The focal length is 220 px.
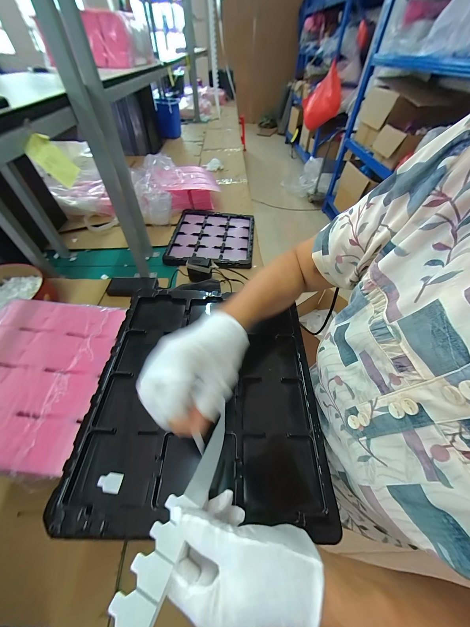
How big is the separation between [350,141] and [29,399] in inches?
99.45

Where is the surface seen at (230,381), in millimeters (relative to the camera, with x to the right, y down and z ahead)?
(-5, 68, 221)

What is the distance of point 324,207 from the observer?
7.612 feet

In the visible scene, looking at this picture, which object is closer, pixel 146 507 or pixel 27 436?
pixel 146 507

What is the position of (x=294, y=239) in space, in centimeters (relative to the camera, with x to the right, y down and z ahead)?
(63.3, -79.4, 238.0)

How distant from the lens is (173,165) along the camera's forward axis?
3.624 feet

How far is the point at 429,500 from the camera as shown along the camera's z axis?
0.16 meters

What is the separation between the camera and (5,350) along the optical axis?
45.0 centimetres

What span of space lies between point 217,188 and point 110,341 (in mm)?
890

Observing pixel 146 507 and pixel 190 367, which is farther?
pixel 146 507

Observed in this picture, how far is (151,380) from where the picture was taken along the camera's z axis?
0.20m

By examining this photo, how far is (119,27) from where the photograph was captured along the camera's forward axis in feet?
2.47

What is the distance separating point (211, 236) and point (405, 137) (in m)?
1.43

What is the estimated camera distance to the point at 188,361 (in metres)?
0.20

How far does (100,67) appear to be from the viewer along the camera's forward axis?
31.92 inches

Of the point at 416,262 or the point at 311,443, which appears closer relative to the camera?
the point at 416,262

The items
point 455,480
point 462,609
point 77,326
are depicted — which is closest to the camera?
point 455,480

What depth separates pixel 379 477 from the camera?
0.20 meters

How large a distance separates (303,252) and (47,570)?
66.0 cm

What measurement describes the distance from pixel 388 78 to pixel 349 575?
252.4 centimetres

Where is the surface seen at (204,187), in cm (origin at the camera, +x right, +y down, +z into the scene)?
(-14.0, -58.4, 103.0)

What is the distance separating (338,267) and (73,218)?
1.19 meters

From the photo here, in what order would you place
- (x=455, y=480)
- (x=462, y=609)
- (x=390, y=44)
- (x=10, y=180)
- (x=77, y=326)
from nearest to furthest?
(x=455, y=480)
(x=462, y=609)
(x=77, y=326)
(x=10, y=180)
(x=390, y=44)
